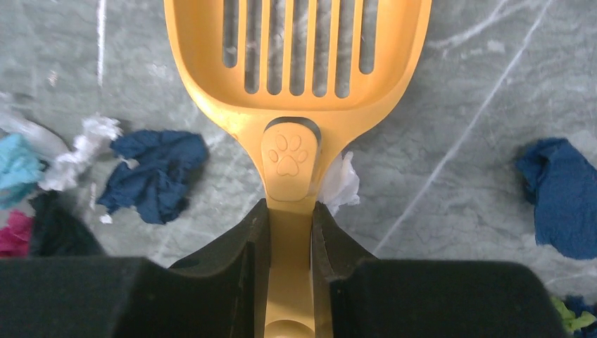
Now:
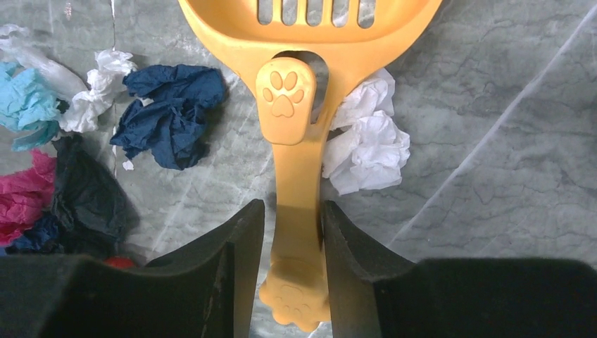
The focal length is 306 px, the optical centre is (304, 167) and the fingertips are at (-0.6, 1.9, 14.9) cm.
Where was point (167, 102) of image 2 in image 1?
[153, 164]
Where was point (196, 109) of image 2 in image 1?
[181, 171]
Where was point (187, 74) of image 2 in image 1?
[172, 139]
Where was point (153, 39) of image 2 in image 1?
[137, 106]
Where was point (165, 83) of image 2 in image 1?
[151, 147]
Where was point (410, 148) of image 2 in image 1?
[364, 200]
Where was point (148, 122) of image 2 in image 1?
[136, 184]
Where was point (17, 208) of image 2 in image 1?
out of view
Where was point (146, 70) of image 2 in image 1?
[133, 135]
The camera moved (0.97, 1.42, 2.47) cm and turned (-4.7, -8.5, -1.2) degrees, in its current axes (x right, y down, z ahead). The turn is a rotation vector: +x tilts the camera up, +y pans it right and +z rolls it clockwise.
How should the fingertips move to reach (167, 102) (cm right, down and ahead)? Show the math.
Match in image 1: (153, 164)
Lens distortion: small
Without the rotation = (153, 164) rotated by (4.7, 8.5, 1.2) degrees = (206, 137)
Shift in x = 206 - 167 = 39 px
Pixels from centre = 206 - 304 = -98 px
Depth = (focal length * move right - pixels from centre * move ahead) / shift = (306 * 0.97 - (-98) * 2.47) / 39 = (296.82 - (-242.06)) / 39 = 538.88 / 39 = 13.8 cm
Right of the camera = (x - centre x) * depth / focal length = (167 - 304) * 13.8 / 306 = -6.2 cm
Down from the camera = (y - centre y) * depth / focal length = (102 - 167) * 13.8 / 306 = -2.9 cm
From the fingertips = (right, down, depth) - fingertips = (-6.2, -2.9, 13.8) - (-0.6, 1.9, 14.9) = (-5.6, -4.8, -1.1) cm
Is that point where the fingertips would close? no
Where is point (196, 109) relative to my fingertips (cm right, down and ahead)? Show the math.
Match in image 1: (181, 171)
Lens distortion: small
Without the rotation = (181, 171) rotated by (4.7, 8.5, 1.2) degrees = (231, 144)
Shift in x = 231 - 196 = 35 px
Pixels from centre = 231 - 304 = -73 px
Depth = (focal length * move right - pixels from centre * move ahead) / shift = (306 * 0.97 - (-73) * 2.47) / 35 = (296.82 - (-180.31)) / 35 = 477.13 / 35 = 13.6 cm
Right of the camera = (x - centre x) * depth / focal length = (196 - 304) * 13.6 / 306 = -4.8 cm
Down from the camera = (y - centre y) * depth / focal length = (109 - 167) * 13.6 / 306 = -2.6 cm
From the fingertips = (right, down, depth) - fingertips = (-4.8, -2.6, 13.6) - (-0.6, 1.9, 14.9) = (-4.2, -4.5, -1.3) cm
Is that point where the fingertips would close? no
